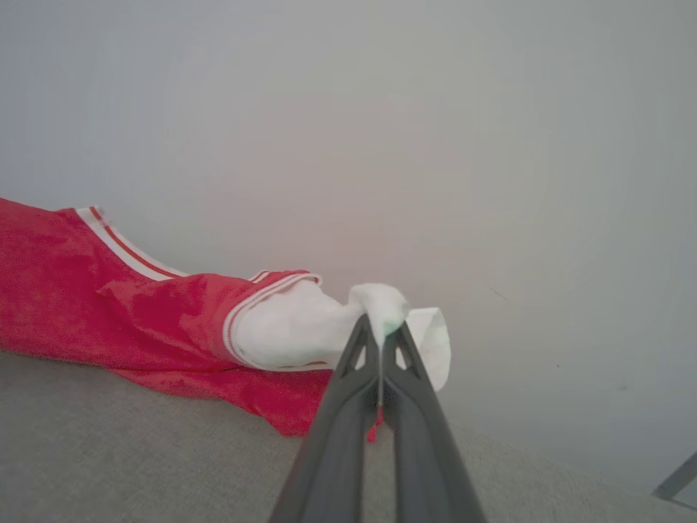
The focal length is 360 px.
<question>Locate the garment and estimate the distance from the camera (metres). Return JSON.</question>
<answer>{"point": [59, 290], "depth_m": 0.255}</answer>
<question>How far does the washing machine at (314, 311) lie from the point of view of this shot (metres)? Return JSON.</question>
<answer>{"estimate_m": null}</answer>
